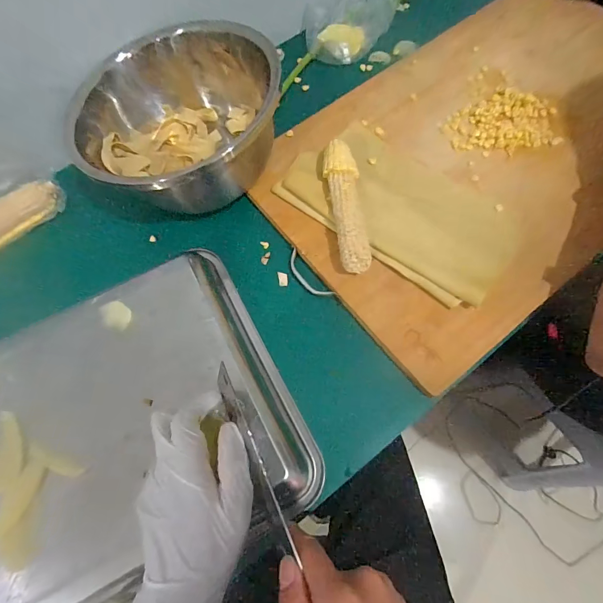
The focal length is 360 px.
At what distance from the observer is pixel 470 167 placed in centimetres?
50.0

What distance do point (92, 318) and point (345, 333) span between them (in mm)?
296

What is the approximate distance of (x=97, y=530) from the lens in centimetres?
33.2

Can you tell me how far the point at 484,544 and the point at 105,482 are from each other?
114.0cm

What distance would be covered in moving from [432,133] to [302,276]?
0.297 metres

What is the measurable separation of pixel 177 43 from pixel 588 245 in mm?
582

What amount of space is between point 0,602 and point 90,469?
0.396 ft

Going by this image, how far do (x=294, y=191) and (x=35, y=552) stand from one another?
1.564ft

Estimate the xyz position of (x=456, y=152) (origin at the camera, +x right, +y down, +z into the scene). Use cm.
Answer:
(22.3, -21.4, 51.0)

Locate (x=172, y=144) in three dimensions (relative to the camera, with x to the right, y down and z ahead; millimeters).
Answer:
(-195, -237, 538)

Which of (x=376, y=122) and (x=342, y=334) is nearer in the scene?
(x=342, y=334)

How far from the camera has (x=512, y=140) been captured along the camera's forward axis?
506mm

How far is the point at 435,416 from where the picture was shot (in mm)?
1099

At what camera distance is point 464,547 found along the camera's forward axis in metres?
1.072

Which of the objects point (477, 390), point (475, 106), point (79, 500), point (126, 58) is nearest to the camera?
point (79, 500)

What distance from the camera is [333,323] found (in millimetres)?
439

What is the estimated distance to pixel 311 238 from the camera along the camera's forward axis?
464mm

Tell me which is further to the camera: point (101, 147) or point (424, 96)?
point (424, 96)

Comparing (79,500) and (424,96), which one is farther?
(424,96)

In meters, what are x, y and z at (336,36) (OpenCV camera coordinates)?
(0.062, -0.469, 0.630)

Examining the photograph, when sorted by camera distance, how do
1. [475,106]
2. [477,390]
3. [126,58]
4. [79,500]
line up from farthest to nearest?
[477,390], [475,106], [126,58], [79,500]

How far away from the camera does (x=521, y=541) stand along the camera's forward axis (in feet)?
3.417

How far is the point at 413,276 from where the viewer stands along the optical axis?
436 mm
